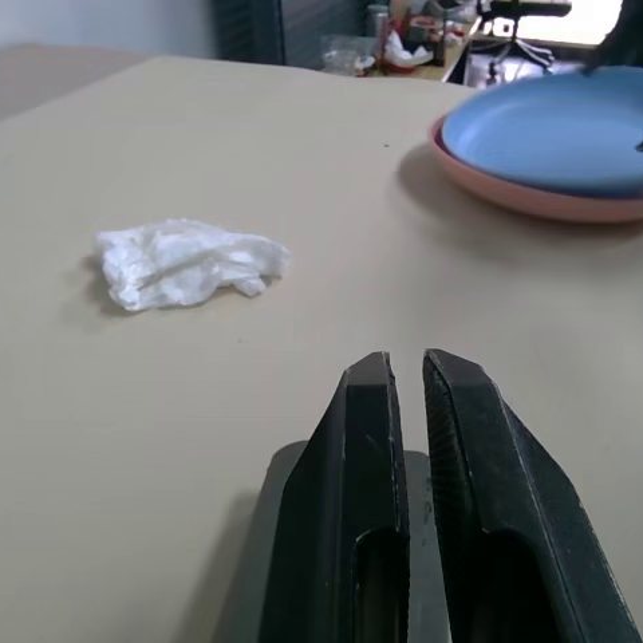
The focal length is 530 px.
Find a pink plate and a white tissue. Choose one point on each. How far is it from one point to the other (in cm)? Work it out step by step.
Pink plate: at (516, 197), depth ≈ 32.9 cm
White tissue: at (172, 261), depth ≈ 29.1 cm
Gap in the image plane ≈ 20.5 cm
Depth gap = 32.9 − 29.1 = 3.8 cm
Distance = √(gap in the image plane² + depth gap²) = √(20.5² + 3.8²) = 20.8 cm
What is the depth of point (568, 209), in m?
0.322
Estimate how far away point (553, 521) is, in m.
0.061
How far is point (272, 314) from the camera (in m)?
0.266
